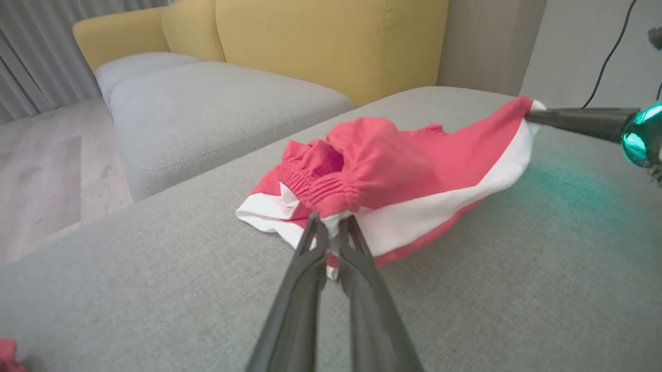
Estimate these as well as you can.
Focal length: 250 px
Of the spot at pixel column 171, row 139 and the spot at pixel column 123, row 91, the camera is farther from the spot at pixel column 123, row 91.
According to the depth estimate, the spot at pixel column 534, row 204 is 0.233 meters from the camera.
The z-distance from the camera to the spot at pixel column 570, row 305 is 0.161 meters.
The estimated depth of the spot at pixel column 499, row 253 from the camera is 0.191 meters.
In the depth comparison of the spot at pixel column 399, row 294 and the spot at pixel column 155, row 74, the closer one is the spot at pixel column 399, row 294.
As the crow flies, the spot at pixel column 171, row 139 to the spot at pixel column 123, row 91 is 0.713 meters.
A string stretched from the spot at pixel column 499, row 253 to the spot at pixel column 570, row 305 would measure 0.051 meters.
